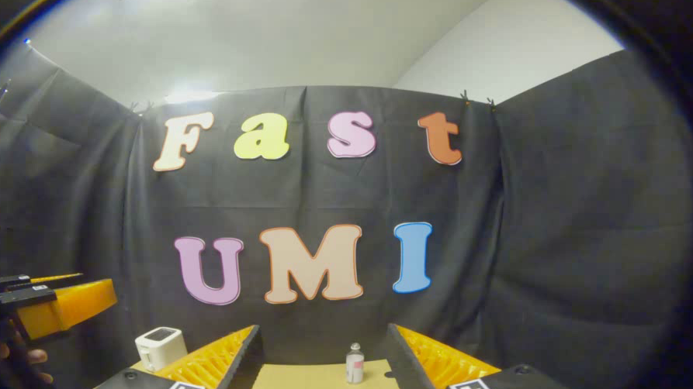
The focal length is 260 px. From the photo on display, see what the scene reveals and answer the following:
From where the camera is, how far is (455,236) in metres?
0.925

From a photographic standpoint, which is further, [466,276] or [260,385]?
[466,276]

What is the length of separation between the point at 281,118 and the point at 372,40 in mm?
1565

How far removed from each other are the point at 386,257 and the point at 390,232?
106 mm

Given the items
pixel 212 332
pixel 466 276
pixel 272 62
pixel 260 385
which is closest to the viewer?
pixel 260 385

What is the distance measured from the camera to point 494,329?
0.779 m

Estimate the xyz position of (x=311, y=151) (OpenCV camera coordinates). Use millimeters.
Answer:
(-134, -195, 961)

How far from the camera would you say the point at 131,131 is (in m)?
0.869

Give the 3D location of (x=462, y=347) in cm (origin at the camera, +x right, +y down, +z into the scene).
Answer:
(54.8, 74.8, 82.4)

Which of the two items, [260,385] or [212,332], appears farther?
[212,332]

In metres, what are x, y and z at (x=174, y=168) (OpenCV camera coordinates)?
(-0.723, -0.152, 0.875)

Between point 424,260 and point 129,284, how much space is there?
4.143ft

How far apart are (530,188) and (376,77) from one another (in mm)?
2079

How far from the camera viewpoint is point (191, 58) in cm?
152.8

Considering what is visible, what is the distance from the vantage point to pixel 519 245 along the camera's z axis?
806 mm

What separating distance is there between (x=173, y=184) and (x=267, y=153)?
1.406ft

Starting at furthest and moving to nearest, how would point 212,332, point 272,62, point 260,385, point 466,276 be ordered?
1. point 272,62
2. point 466,276
3. point 212,332
4. point 260,385

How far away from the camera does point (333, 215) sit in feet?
2.947

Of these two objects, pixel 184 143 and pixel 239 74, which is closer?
pixel 184 143

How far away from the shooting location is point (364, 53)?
1.985 metres

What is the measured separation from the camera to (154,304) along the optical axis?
69.6 cm

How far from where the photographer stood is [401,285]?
0.870 m

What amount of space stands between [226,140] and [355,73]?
184.7 centimetres
